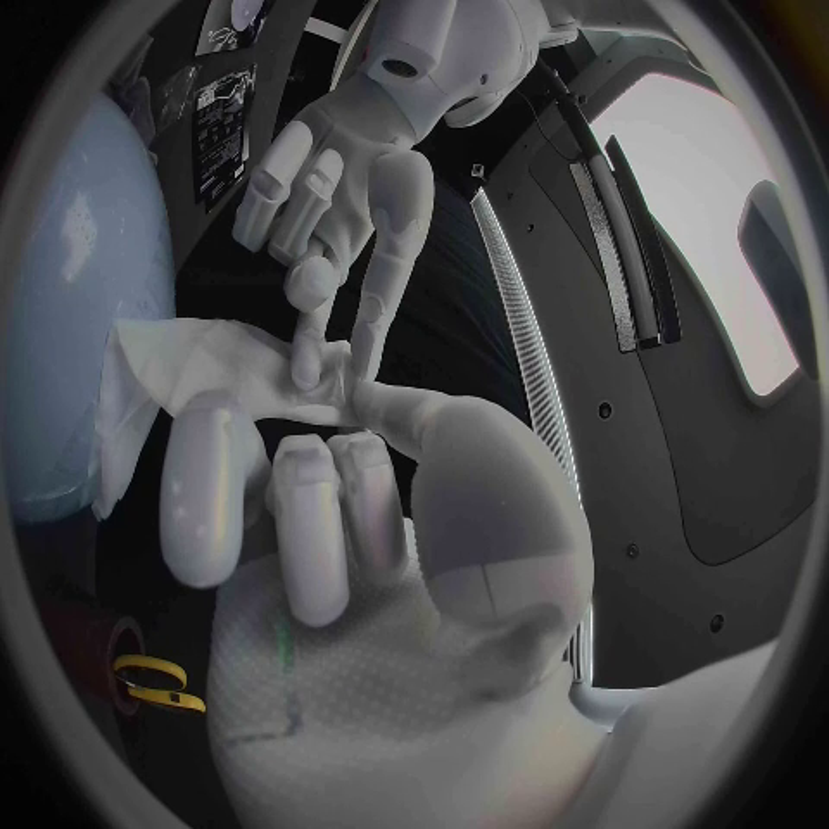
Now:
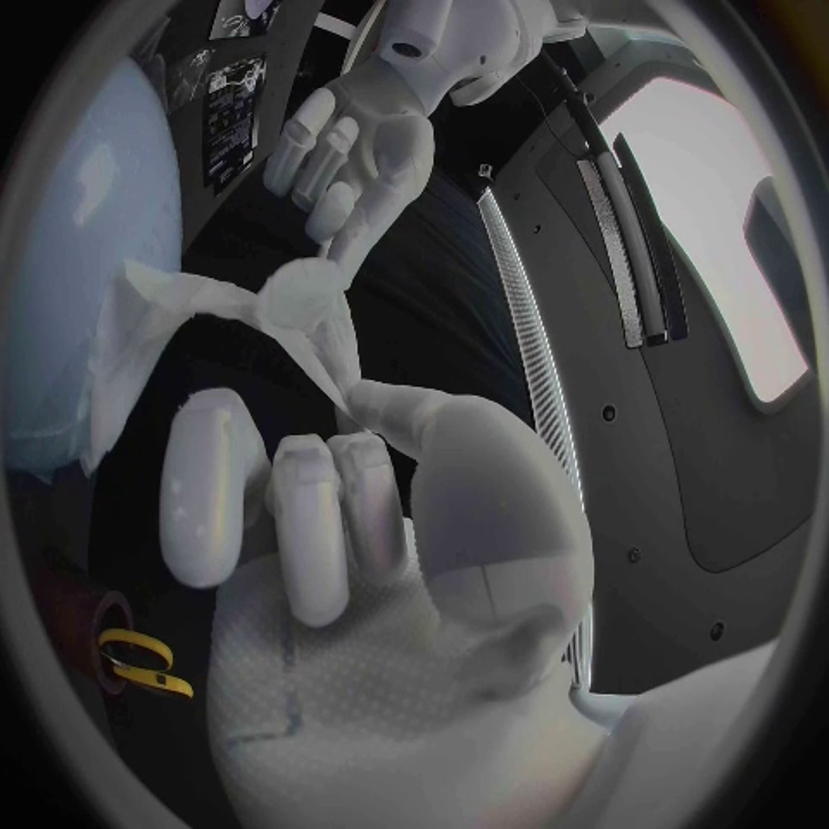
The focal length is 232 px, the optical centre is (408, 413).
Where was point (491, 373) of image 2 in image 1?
[487, 376]
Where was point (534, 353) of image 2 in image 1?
[529, 351]
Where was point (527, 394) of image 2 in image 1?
[523, 395]
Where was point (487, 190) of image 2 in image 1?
[480, 190]
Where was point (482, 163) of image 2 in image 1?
[475, 163]
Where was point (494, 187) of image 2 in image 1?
[487, 187]
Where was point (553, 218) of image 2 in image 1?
[546, 217]
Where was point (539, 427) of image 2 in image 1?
[536, 425]
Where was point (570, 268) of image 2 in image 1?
[564, 267]
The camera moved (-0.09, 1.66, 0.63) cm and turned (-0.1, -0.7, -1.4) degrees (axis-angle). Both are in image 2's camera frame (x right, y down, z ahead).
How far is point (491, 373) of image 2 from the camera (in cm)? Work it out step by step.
Same point in image 1: (487, 376)
Lens distortion: small
Corrected for the turn = (487, 376) rotated by (0.1, 0.7, 1.4) degrees = (491, 377)
Parallax in y = 377 - 373 = 4 px, too small to triangulate
Depth by eye ≈ 122.1 cm
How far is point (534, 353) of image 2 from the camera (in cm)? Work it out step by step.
Same point in image 1: (529, 351)
Lens distortion: too large to triangulate
Depth by eye ≈ 146.3 cm
